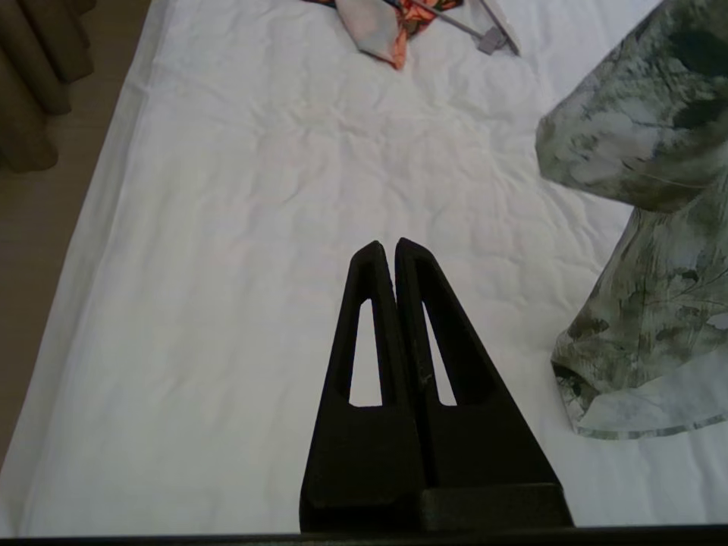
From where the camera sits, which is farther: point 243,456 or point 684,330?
point 243,456

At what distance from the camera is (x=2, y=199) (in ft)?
4.406

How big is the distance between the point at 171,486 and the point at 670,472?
1.910 ft

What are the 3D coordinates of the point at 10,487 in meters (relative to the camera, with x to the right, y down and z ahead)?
(-0.362, 0.220, 0.478)

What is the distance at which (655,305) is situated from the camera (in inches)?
17.69

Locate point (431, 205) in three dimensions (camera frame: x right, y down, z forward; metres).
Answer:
(0.100, -0.100, 0.731)

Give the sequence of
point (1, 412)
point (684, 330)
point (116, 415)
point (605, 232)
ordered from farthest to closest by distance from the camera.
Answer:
point (1, 412), point (605, 232), point (116, 415), point (684, 330)

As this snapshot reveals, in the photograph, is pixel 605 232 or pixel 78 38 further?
pixel 78 38

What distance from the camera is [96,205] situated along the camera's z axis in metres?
0.649

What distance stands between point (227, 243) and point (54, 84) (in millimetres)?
1137

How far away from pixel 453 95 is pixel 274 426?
617 millimetres

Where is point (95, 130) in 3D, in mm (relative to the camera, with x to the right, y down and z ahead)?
(-839, -446, 1485)

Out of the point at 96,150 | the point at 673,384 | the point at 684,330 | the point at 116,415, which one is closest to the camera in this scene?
the point at 684,330

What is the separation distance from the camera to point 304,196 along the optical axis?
0.711 meters

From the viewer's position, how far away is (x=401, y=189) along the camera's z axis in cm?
73.9

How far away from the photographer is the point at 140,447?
0.528 m

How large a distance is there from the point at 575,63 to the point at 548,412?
0.654m

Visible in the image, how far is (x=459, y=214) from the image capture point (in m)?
0.729

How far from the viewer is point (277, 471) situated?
0.539m

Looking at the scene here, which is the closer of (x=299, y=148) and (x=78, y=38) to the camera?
(x=299, y=148)

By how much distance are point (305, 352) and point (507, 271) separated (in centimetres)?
30.6

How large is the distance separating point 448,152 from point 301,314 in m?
0.360

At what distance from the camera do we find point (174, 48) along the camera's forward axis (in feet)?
2.660
